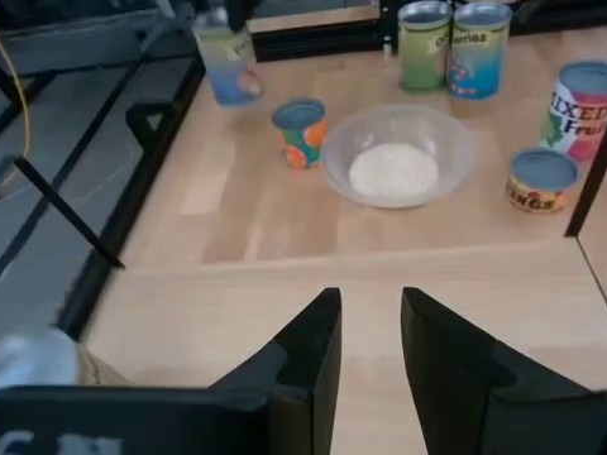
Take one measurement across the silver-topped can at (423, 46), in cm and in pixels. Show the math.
Actual span ≈ 6.1 cm
Opposite edges: (398, 46), (447, 46)
Span in the image = 447 − 398 = 49 px
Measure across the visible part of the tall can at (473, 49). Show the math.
Actual span ≈ 6.1 cm
Opposite edges: (452, 47), (502, 53)
Span in the image = √((502 − 452)² + (53 − 47)²) = 50 px
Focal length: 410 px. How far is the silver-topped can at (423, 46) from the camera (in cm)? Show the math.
Distance = focal length × actual span / span in the image = 410 × 6.1 / 49 = 51.0 cm
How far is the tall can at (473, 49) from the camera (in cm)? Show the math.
Distance = focal length × actual span / span in the image = 410 × 6.1 / 50 = 50.0 cm
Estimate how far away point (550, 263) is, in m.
0.32
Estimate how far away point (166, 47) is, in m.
2.93
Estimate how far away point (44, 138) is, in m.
2.40
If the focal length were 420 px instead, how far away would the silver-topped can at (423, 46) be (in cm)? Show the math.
Distance = focal length × actual span / span in the image = 420 × 6.1 / 49 = 52.3 cm
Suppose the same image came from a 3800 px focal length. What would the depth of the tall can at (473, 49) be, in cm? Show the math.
Distance = focal length × actual span / span in the image = 3800 × 6.1 / 50 = 463.6 cm
